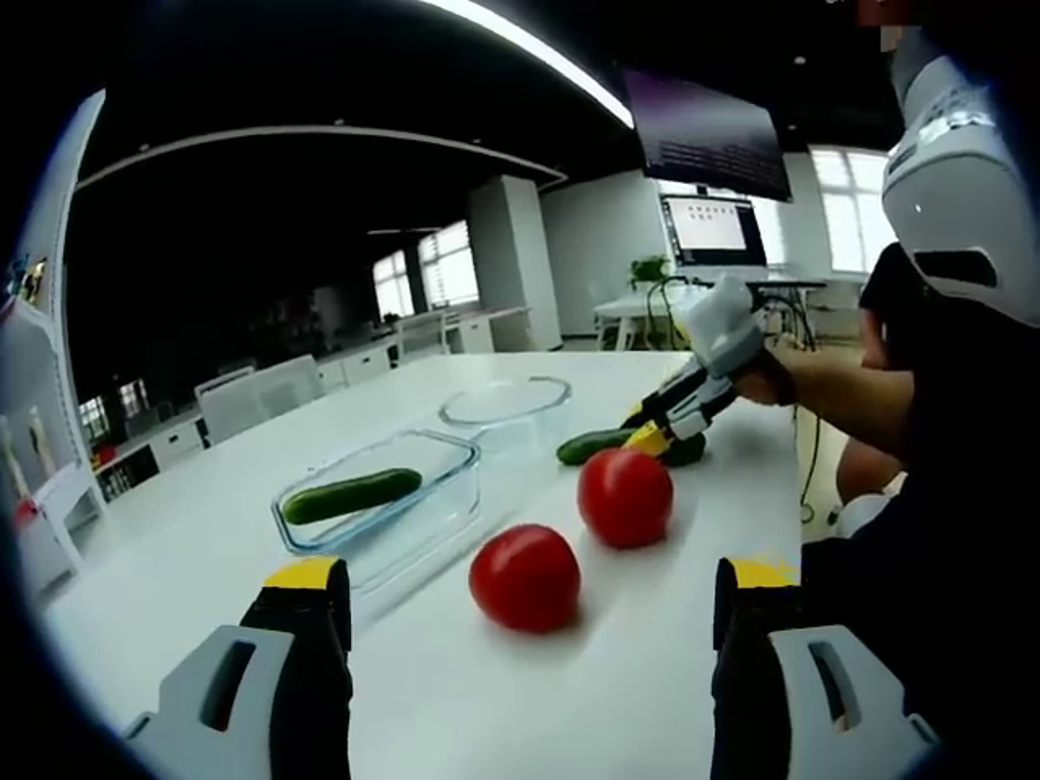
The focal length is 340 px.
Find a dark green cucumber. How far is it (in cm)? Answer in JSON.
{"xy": [576, 450], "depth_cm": 36.0}
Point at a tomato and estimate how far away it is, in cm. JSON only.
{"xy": [525, 576], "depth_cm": 16.4}
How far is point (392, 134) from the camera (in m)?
2.215
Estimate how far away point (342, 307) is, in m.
3.595
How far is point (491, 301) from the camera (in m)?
4.604
